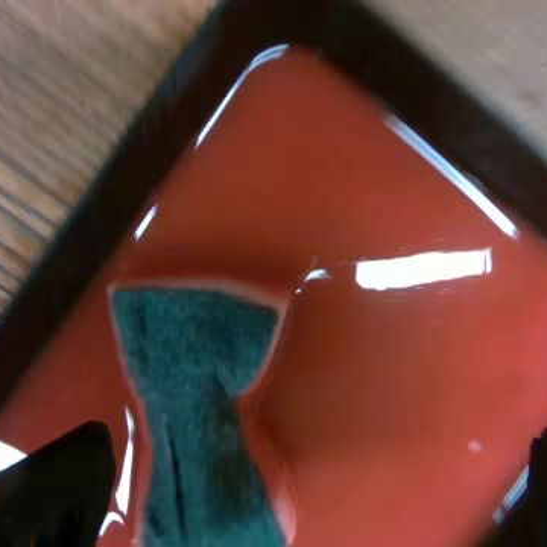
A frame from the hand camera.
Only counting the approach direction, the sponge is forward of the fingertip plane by 4.7cm.
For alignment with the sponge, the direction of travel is left.
